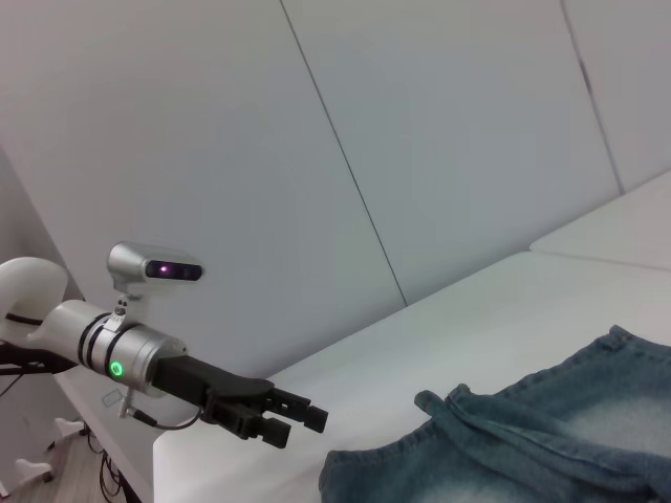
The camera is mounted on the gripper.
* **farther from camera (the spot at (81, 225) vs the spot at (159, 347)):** spot at (81, 225)
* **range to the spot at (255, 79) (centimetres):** 84
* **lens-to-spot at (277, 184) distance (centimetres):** 86
